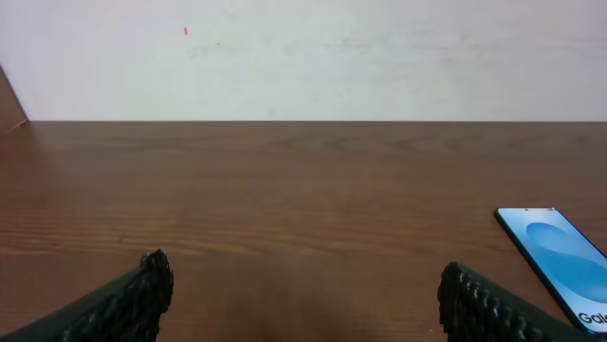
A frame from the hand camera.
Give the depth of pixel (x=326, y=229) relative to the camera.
35.2 centimetres.
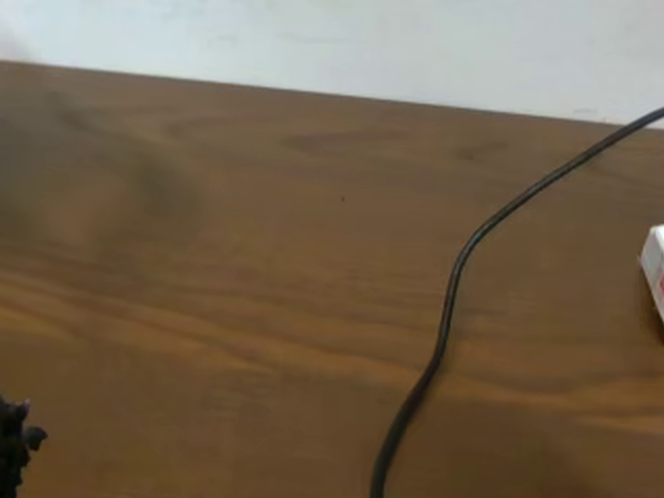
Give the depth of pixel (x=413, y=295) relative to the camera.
38.4 centimetres.
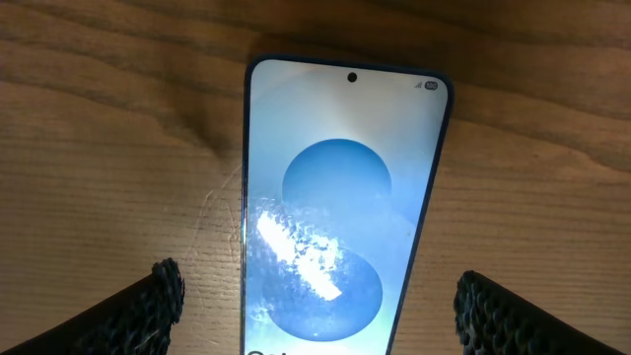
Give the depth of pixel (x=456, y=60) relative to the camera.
11.9 centimetres.
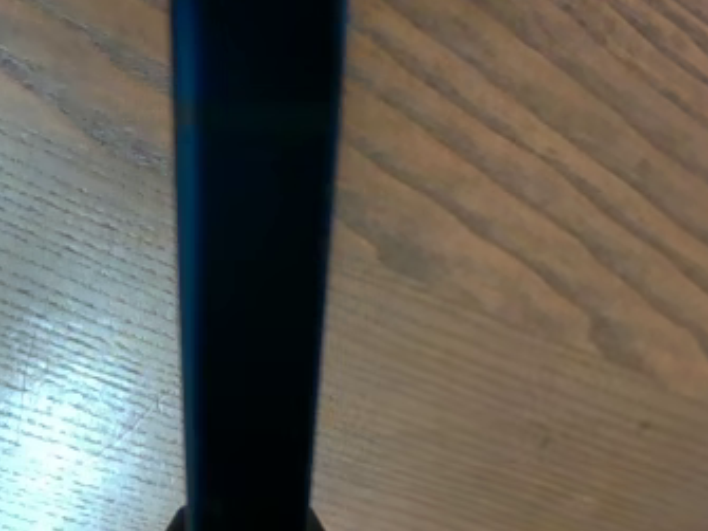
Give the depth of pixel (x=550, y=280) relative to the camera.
22.6 centimetres.
